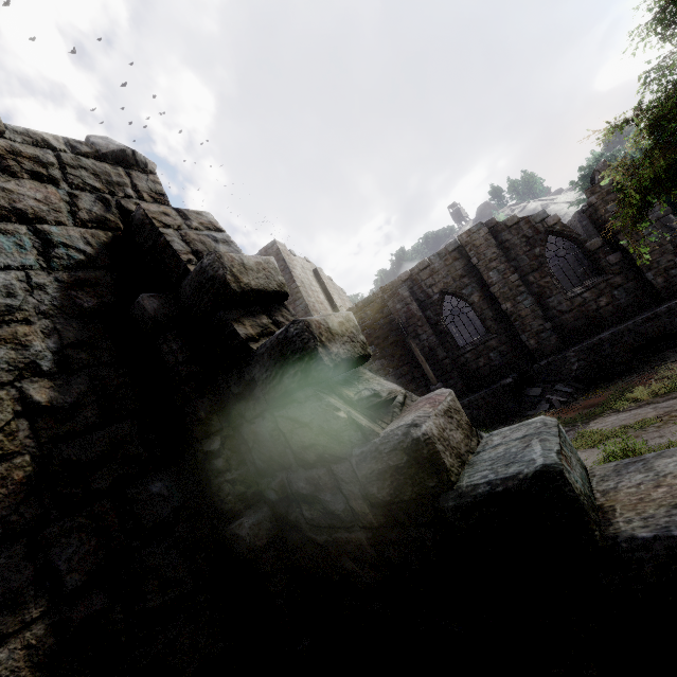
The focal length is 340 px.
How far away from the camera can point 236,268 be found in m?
2.92

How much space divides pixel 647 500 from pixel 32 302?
419 cm

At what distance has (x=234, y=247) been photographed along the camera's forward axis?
3626mm

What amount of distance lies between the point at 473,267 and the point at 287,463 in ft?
54.0

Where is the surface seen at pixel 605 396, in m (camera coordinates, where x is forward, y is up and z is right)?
(11.75, -2.03, 9.27)

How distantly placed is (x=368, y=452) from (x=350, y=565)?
36.3 inches

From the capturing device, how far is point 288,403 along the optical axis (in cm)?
255

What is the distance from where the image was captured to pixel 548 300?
15.7 metres

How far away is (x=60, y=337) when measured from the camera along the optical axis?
2662mm

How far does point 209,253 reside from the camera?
2820mm

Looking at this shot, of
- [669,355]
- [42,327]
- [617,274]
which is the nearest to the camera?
[42,327]

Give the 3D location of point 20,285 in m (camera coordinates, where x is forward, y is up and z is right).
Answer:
(2.64, 0.41, -2.47)

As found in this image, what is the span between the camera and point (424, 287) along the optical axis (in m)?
17.6

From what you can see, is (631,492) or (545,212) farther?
(545,212)

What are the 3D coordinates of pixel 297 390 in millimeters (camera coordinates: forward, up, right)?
(2479, -381, -301)

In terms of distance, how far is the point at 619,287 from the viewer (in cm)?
1483

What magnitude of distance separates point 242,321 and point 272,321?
0.32 meters

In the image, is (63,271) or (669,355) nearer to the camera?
(63,271)

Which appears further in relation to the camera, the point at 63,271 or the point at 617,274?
the point at 617,274

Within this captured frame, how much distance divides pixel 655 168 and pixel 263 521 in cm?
521

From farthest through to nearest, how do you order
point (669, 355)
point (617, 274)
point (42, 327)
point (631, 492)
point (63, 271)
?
point (617, 274) → point (669, 355) → point (63, 271) → point (42, 327) → point (631, 492)

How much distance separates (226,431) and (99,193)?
9.33ft

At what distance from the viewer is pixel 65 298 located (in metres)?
2.82
